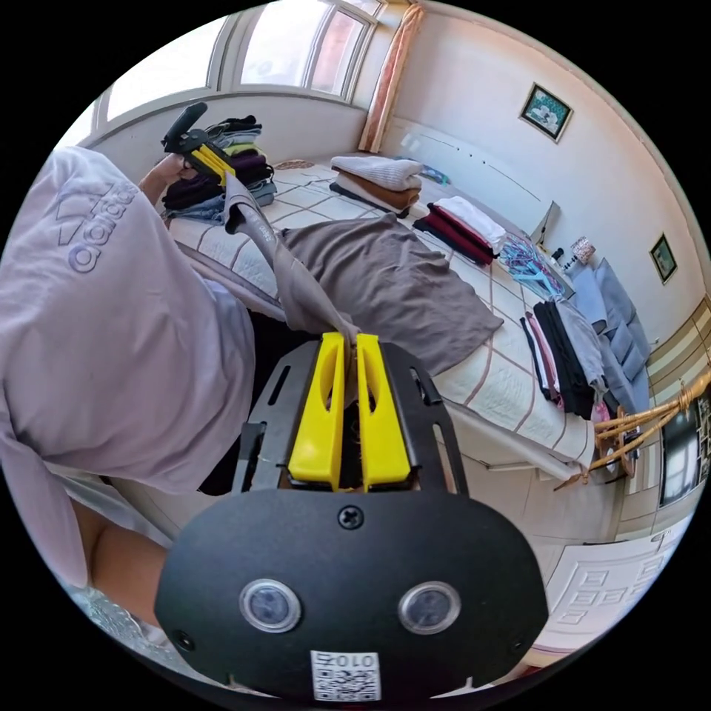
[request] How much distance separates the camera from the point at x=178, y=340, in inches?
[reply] 8.2 in.
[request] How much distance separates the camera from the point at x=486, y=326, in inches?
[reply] 20.0 in.
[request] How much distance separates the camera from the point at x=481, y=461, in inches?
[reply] 37.1 in.
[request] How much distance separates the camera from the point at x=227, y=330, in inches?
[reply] 11.9 in.
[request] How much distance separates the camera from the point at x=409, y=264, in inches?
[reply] 21.5 in.
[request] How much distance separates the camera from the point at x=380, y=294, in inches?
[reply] 18.4 in.
